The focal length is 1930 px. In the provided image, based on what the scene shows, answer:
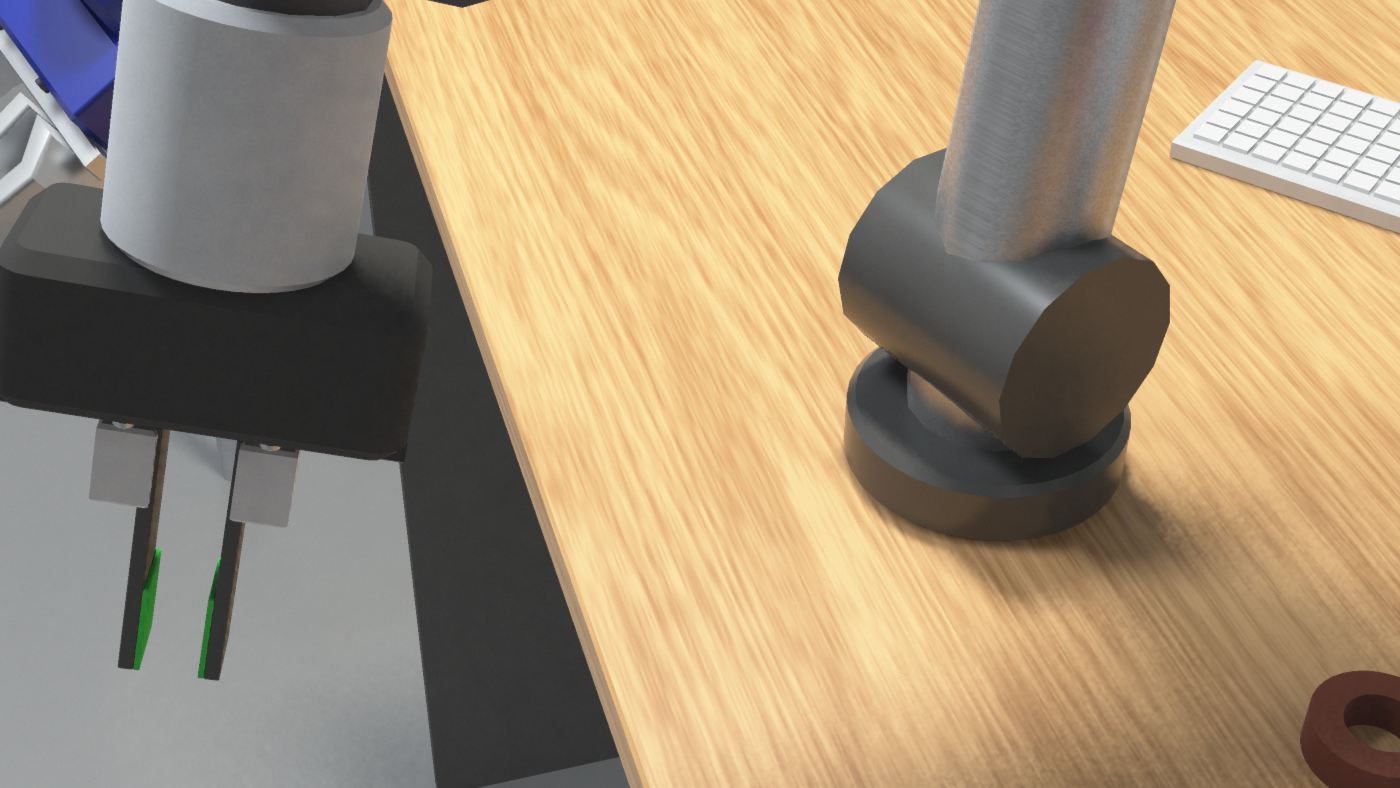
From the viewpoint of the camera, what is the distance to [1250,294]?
3.536 ft

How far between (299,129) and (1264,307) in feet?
2.50

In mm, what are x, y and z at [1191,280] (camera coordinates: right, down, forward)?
(278, -64, 1088)

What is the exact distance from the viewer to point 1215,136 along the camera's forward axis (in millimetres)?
1181

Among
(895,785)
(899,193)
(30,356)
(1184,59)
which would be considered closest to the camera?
(30,356)

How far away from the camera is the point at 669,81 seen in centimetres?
126.3

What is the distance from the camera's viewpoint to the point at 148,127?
0.42 metres

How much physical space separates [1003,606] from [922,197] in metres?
0.19

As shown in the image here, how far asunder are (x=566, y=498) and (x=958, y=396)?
198 millimetres

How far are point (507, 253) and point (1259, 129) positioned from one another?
47.0 cm

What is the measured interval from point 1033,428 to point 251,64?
1.756 ft

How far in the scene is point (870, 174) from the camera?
117.4cm

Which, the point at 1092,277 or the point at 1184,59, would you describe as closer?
the point at 1092,277

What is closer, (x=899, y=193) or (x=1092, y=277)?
(x=1092, y=277)

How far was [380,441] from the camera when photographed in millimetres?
454

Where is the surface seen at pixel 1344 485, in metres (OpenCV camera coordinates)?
(0.318, 0.045, 0.949)

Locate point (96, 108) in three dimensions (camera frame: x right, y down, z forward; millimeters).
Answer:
(-167, -79, 533)

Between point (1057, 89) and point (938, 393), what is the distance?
16.7 cm

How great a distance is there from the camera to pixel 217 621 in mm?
489

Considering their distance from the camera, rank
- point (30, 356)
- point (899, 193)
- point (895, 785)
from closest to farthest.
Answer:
point (30, 356) < point (895, 785) < point (899, 193)

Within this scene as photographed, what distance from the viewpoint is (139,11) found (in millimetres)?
412

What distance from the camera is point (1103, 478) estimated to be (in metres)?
0.91
